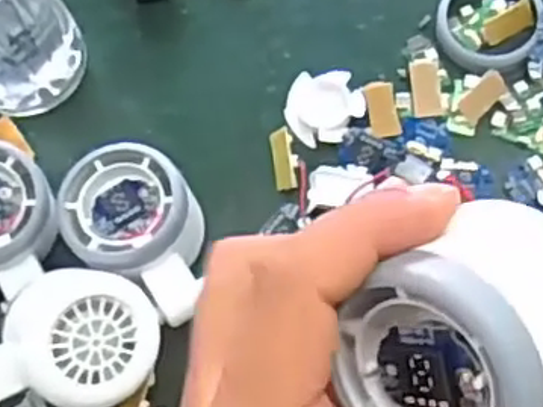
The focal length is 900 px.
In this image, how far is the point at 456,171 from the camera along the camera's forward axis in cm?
45.2

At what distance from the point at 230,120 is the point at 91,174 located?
88 mm

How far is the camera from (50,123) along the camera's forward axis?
0.50m

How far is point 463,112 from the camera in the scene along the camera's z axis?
1.515ft

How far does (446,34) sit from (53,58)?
206mm

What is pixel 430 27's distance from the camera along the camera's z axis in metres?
0.48

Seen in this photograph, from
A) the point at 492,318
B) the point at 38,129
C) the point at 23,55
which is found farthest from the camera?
the point at 38,129

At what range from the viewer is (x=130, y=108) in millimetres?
496

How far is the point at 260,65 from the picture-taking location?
0.49 meters

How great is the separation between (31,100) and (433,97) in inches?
8.44

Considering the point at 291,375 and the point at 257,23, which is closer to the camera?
the point at 291,375

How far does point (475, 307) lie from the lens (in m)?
0.20

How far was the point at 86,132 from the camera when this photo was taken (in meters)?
0.49

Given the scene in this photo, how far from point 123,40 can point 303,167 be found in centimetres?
13.2

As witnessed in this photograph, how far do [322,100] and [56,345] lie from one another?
17.9cm

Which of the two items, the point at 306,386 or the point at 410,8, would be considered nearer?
the point at 306,386

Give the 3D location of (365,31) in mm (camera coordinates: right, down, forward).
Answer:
(51, -94, 489)

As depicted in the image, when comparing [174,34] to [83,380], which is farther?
[174,34]

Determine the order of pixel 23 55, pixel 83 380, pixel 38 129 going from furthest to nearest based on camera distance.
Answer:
pixel 38 129
pixel 23 55
pixel 83 380

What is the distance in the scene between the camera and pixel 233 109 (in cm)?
48.6

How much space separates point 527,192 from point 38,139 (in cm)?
25.8

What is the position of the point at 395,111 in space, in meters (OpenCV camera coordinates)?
(0.065, -0.048, 0.468)

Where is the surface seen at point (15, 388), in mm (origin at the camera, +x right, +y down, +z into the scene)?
(-107, 77, 396)
